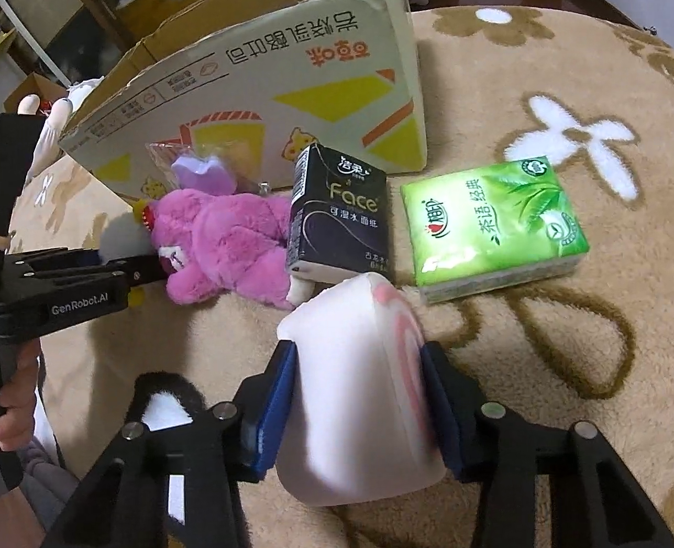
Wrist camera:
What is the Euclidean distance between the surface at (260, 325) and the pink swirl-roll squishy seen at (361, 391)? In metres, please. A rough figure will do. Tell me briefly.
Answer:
approx 0.09 m
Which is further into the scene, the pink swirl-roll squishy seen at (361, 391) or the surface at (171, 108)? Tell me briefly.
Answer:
It's the surface at (171, 108).
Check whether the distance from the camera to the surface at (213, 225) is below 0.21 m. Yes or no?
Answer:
Yes.
